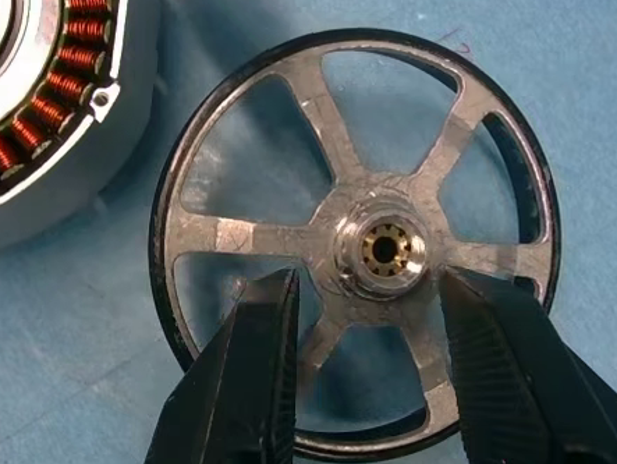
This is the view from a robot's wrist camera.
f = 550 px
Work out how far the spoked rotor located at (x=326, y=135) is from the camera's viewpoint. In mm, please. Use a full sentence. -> The camera sees the spoked rotor located at (x=326, y=135) at a depth of 104mm.
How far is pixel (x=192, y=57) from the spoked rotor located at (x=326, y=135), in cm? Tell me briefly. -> Straight-line distance, pixel (x=192, y=57) to the spoked rotor located at (x=326, y=135): 5.5cm.
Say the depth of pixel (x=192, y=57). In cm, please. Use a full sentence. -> In camera coordinates, pixel (x=192, y=57) has a depth of 13.9cm.
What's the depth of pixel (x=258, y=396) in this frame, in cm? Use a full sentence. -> Looking through the camera, pixel (x=258, y=396) is about 6.6cm away.
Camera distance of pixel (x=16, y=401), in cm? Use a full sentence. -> Pixel (x=16, y=401) lies at roughly 12.6cm from the camera.
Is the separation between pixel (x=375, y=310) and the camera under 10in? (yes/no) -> Yes.
